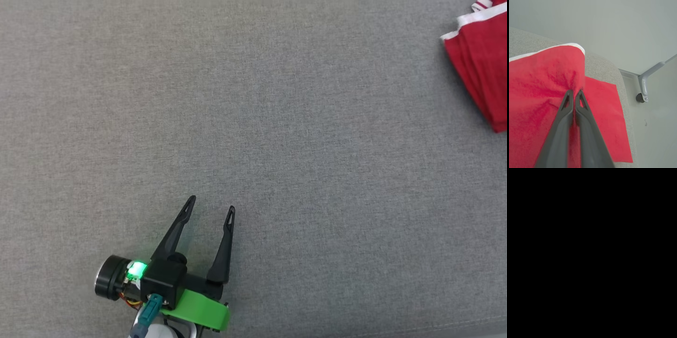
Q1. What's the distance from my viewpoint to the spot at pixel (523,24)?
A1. roughly 503 millimetres

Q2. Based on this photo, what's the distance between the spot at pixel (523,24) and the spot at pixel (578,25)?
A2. roughly 269 millimetres

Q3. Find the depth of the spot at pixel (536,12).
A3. roughly 464 millimetres

